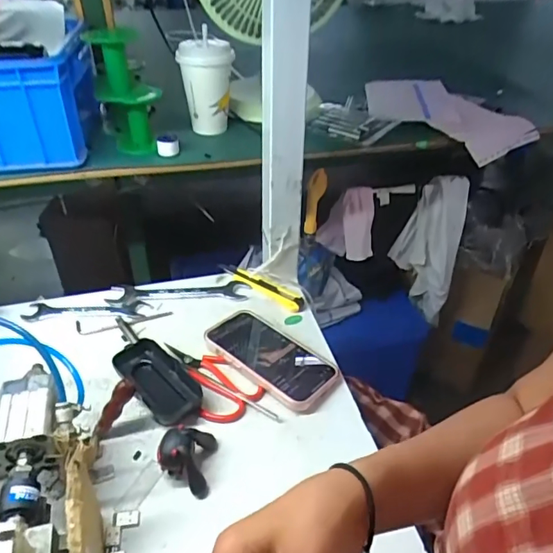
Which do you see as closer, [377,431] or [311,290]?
[377,431]

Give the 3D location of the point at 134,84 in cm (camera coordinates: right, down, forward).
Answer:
(-19.5, -26.3, 68.6)

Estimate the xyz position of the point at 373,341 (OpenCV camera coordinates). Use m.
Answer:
(0.222, 0.149, 1.144)

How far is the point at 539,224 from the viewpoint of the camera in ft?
5.318

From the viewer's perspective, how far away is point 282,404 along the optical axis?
509mm

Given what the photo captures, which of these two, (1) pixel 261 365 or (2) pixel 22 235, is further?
(2) pixel 22 235

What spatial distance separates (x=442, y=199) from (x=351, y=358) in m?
0.411

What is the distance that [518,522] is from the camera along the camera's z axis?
0.794 feet

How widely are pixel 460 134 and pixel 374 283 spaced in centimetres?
50.4

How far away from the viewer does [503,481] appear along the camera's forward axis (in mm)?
259

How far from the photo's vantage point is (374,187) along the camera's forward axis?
3.140 ft

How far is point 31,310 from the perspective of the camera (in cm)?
62.4

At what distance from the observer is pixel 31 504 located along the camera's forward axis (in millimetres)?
339

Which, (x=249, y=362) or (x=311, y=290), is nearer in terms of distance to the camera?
(x=249, y=362)

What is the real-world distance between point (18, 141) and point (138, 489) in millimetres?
416

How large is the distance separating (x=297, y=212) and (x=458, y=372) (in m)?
0.888

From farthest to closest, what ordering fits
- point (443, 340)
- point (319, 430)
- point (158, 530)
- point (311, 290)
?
1. point (443, 340)
2. point (311, 290)
3. point (319, 430)
4. point (158, 530)

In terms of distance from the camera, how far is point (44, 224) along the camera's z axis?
1681 mm

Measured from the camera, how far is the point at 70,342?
589 millimetres

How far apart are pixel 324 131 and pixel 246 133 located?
118 mm

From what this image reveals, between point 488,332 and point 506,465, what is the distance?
1017 millimetres

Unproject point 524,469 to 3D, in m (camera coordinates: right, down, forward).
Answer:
(0.125, 0.097, 0.252)

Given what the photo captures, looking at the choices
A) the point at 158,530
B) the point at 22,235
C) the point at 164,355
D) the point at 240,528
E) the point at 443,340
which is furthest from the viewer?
the point at 22,235
